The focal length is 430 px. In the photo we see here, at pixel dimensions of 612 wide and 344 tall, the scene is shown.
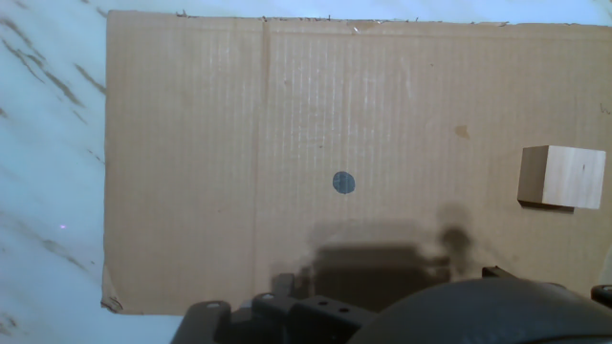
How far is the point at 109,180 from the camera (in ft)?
1.37

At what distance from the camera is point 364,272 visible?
1.373 feet

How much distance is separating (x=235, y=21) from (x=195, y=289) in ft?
0.86

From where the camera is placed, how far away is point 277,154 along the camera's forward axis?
41.8 cm

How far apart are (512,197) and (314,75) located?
224 millimetres

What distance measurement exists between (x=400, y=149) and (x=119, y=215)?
0.916ft

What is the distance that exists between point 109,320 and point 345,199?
26.1 centimetres

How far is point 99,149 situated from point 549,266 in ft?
1.47

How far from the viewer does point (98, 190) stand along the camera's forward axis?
42.3 cm

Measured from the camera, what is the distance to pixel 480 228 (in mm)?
418

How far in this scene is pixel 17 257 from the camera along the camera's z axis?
0.43 m

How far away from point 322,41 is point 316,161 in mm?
116

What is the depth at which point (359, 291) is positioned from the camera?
0.42m

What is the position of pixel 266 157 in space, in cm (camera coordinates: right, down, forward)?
(-4.4, -1.6, 41.8)

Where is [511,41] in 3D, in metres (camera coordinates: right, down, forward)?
(0.191, -0.127, 0.416)

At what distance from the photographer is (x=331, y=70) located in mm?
418

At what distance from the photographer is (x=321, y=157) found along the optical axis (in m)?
0.42

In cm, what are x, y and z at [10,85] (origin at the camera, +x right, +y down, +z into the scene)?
(-29.4, -8.6, 42.1)
